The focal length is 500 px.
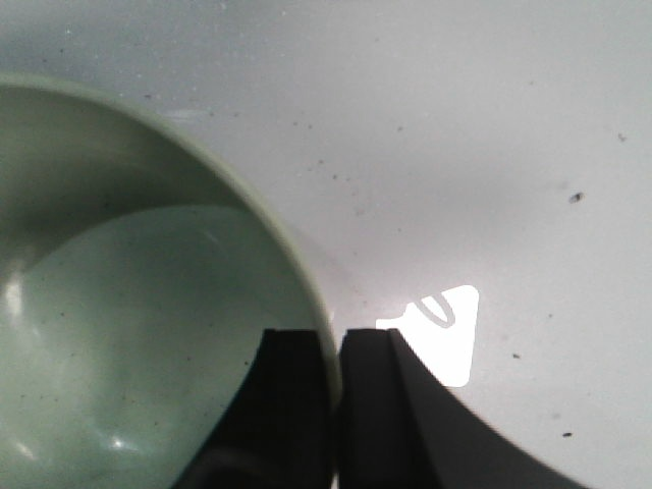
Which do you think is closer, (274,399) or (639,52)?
(274,399)

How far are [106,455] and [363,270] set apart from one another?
0.10 m

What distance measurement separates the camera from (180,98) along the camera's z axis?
15.7 centimetres

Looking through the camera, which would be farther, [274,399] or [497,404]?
[497,404]

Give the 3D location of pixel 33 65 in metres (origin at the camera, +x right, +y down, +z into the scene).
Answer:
(-0.089, -0.051, 0.156)

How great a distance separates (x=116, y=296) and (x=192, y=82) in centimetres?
7.1

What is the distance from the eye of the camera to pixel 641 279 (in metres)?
0.17

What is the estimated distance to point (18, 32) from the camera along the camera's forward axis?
0.507ft

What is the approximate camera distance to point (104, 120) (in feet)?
0.47

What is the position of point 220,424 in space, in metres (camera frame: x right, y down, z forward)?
(-0.016, 0.030, 0.080)

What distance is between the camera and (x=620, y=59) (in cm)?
15.5

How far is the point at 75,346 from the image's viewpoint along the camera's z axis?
0.519 feet

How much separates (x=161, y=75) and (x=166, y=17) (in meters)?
0.02

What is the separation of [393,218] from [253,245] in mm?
46

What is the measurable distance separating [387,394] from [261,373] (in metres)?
0.02

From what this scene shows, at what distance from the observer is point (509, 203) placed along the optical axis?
0.16m

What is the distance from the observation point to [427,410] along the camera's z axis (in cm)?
8.1

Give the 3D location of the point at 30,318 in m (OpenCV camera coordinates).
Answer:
(-0.091, 0.027, 0.158)

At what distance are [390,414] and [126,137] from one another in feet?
0.35

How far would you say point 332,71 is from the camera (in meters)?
0.16

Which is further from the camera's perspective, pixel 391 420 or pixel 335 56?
pixel 335 56
